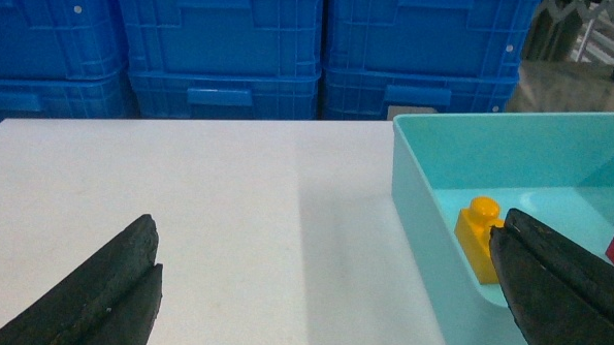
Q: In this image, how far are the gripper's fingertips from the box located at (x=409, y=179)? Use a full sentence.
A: From the end effector fingertips to the box located at (x=409, y=179) it is 32.3 cm.
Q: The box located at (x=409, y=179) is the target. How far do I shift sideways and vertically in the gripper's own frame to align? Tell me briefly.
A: You'd move 10.4 cm right and 17.9 cm down.
